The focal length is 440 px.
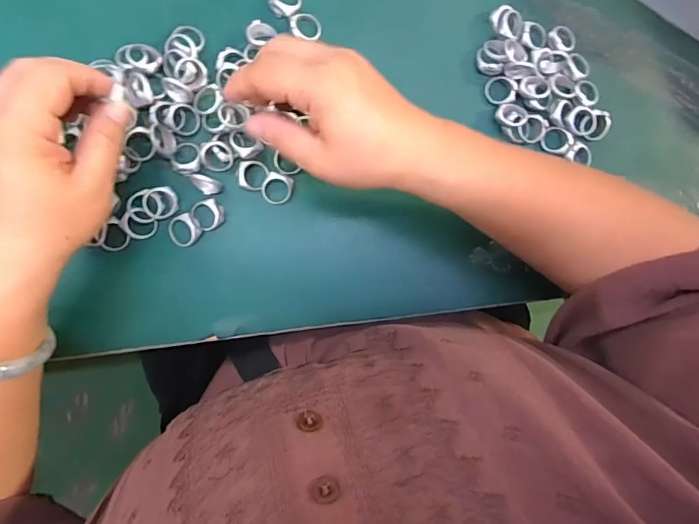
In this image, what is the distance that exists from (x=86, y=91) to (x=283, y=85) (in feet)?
0.361

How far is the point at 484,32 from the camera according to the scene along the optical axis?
36.0 centimetres

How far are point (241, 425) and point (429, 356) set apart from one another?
111mm

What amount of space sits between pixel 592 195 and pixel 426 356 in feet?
0.459

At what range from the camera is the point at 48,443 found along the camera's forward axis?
945mm

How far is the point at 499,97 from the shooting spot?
1.164ft

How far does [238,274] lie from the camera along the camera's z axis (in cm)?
33.7

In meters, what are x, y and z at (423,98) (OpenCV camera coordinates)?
(0.060, -0.132, 0.357)

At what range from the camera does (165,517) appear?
0.206 metres

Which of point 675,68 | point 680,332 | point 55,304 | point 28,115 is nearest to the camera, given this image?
point 28,115

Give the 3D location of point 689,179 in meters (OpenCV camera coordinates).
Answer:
(0.292, -0.071, 0.379)

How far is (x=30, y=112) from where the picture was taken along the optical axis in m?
0.219

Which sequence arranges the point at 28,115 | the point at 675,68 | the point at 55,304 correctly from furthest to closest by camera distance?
the point at 675,68
the point at 55,304
the point at 28,115

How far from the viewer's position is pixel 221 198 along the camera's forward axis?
333mm

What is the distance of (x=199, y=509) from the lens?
206 millimetres

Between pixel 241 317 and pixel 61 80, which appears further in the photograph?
pixel 241 317

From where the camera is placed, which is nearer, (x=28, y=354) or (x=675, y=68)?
(x=28, y=354)

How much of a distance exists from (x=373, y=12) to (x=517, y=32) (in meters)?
0.117

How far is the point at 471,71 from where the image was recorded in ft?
1.173

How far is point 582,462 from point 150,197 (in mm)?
306

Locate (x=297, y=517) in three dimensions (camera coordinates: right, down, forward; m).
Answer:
(-0.024, 0.117, 0.203)

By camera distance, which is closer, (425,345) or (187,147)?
(425,345)

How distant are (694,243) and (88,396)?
3.725 feet
